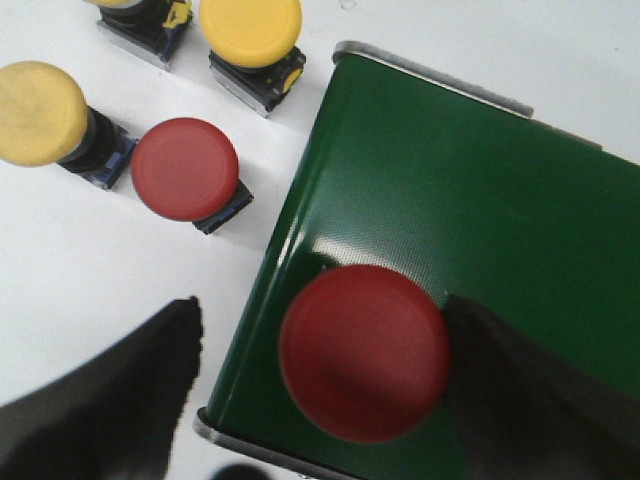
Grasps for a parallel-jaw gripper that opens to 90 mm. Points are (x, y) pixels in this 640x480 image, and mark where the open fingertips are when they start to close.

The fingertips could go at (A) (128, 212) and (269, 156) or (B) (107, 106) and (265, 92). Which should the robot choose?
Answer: A

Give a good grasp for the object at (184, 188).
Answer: [[150, 235], [245, 125]]

